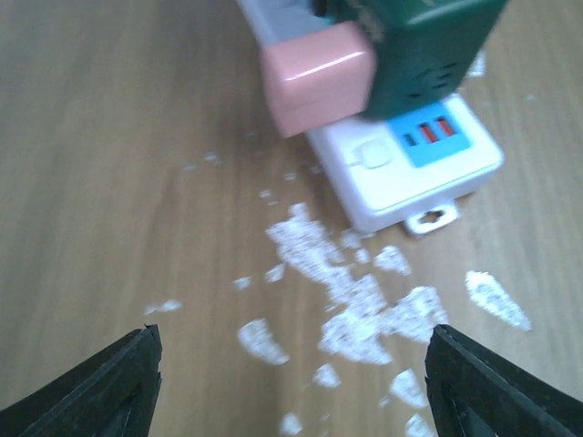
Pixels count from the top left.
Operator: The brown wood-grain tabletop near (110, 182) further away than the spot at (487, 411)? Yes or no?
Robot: Yes
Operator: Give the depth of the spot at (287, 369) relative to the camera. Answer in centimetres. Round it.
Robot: The depth is 17 cm.
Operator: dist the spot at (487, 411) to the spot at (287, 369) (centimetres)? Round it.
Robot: They're about 12 cm apart.
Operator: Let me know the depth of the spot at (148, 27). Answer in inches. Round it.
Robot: About 10 in.
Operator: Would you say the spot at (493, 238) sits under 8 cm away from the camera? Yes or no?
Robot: No
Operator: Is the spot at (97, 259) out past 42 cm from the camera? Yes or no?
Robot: No
